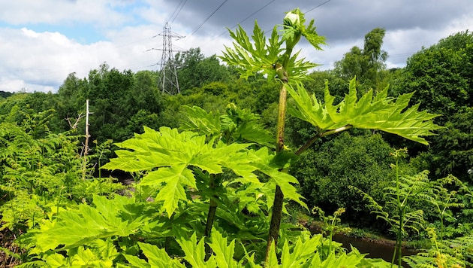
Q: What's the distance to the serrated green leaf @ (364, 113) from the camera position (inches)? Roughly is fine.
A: 85 inches.
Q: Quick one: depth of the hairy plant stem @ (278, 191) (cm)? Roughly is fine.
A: 221 centimeters.
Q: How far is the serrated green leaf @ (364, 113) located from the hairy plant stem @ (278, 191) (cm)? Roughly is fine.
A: 59 centimeters.
